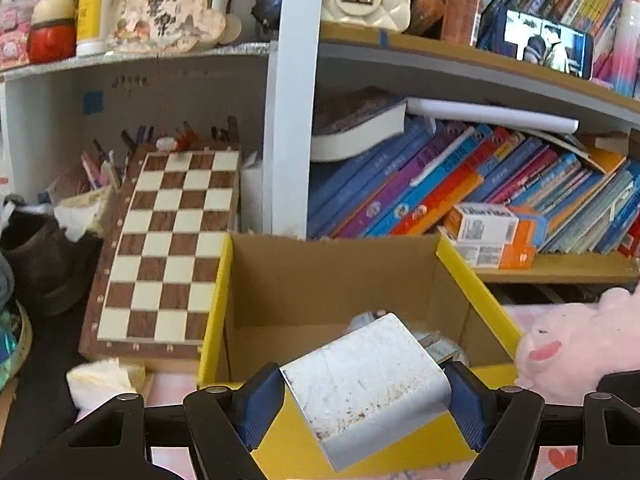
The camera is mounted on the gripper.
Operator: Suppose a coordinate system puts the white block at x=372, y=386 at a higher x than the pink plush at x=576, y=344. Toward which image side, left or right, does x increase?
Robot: left
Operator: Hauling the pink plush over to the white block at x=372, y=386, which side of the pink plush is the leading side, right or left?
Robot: left
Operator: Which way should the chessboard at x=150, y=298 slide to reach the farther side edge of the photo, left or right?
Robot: right
